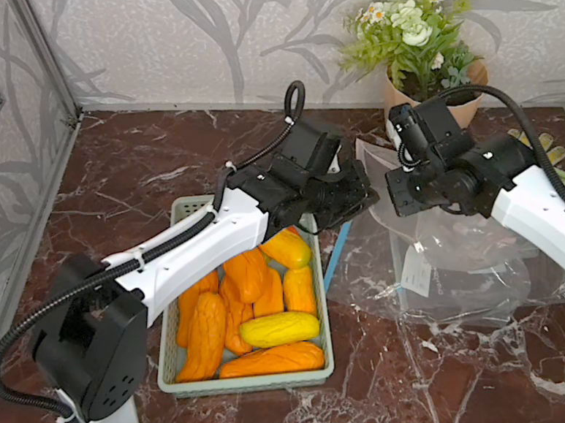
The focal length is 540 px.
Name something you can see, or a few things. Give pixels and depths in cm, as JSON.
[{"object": "large orange mango", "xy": [207, 336], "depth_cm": 80.9}, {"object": "orange mango right side", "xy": [300, 281], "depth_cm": 90.7}, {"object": "long orange mango front", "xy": [281, 357], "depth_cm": 82.0}]
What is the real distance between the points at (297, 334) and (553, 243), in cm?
44.2
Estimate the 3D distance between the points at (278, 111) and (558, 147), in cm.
61.5
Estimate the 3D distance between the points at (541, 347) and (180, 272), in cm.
66.6
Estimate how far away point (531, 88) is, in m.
1.245
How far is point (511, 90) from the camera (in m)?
1.249
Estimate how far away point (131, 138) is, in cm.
118.9
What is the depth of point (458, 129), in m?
0.622
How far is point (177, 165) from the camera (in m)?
1.129
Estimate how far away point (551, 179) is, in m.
0.526
